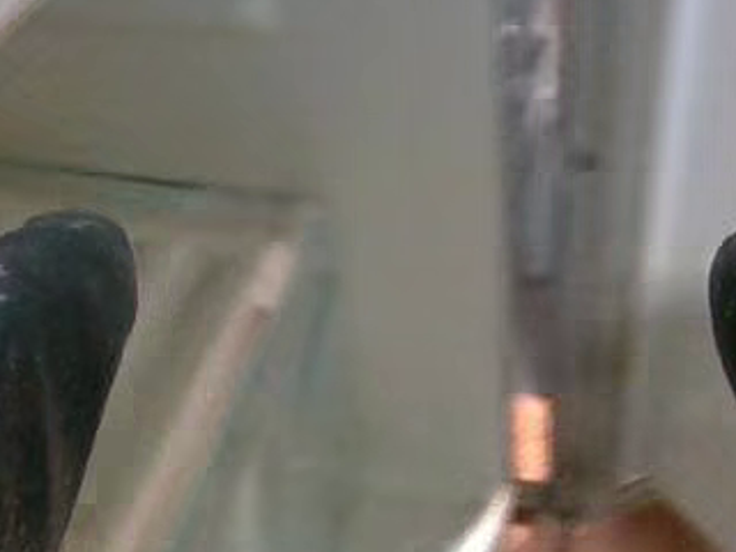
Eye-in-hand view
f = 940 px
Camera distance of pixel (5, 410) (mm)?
around 68 mm
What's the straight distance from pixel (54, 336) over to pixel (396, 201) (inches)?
around 13.1 in
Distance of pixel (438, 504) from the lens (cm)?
around 55.8 cm
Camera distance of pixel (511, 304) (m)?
around 0.442 m
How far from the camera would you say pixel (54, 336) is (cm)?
around 7.6 cm
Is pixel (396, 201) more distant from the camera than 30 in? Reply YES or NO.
NO
